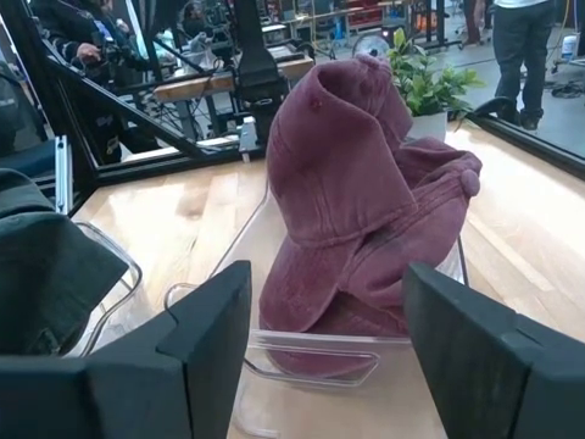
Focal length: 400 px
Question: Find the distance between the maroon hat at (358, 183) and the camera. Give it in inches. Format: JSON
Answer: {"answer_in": 8.5}

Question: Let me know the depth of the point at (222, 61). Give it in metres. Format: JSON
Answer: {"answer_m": 1.942}

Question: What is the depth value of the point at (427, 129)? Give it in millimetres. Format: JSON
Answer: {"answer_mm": 582}

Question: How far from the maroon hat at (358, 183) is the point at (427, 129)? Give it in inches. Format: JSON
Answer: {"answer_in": 16.4}

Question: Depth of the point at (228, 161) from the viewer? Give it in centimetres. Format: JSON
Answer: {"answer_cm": 78.9}

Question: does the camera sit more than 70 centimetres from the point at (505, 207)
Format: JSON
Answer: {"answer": false}

